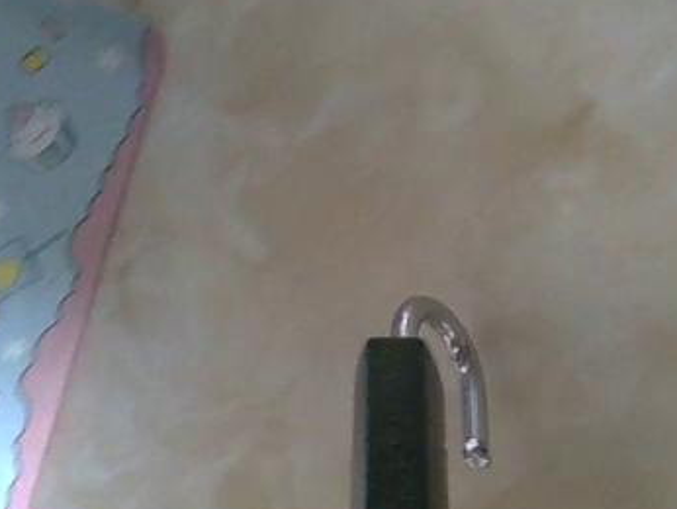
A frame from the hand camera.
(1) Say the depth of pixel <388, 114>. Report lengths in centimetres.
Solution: 17.2
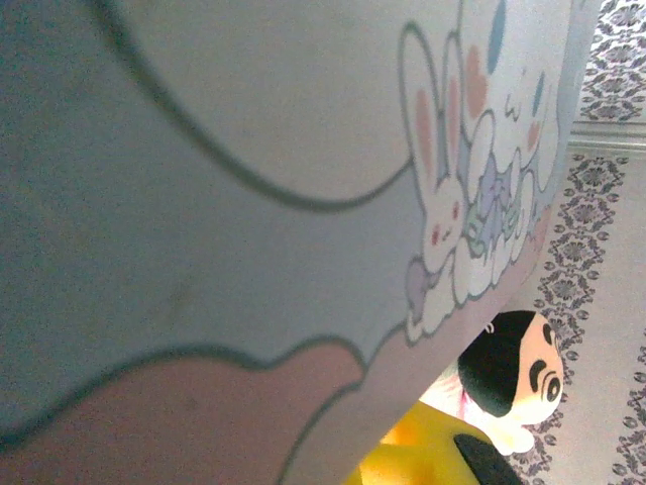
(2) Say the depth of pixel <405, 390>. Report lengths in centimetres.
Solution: 7.5
